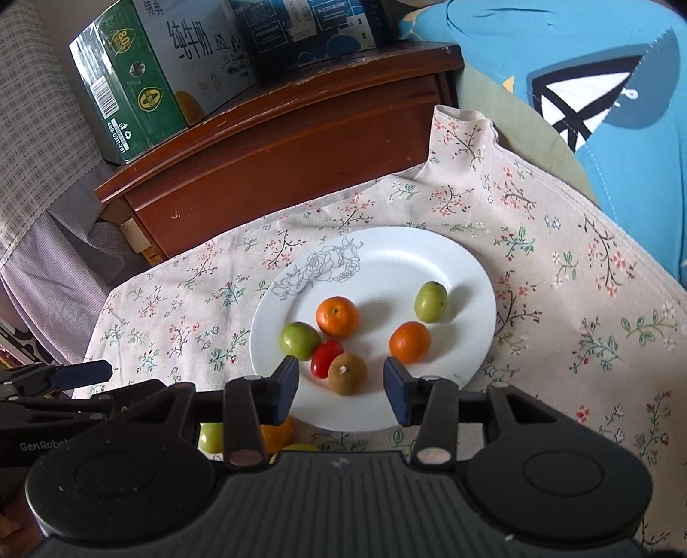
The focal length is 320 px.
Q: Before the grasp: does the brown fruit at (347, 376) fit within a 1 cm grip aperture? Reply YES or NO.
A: NO
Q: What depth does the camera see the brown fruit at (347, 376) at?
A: About 20.2 cm.
